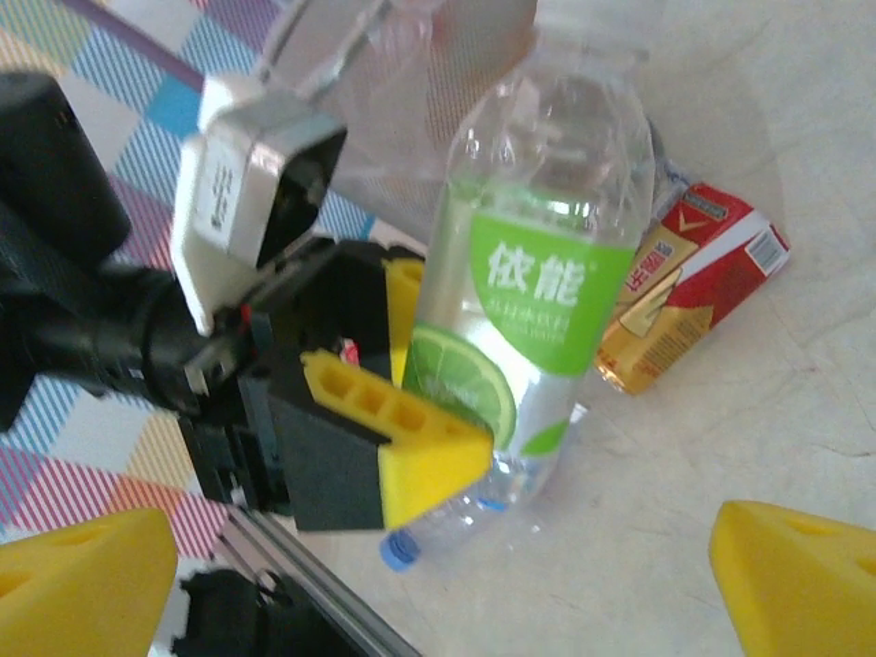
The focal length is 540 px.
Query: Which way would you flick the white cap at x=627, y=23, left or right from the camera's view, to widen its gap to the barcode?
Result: left
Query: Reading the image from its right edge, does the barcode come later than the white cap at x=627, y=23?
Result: no
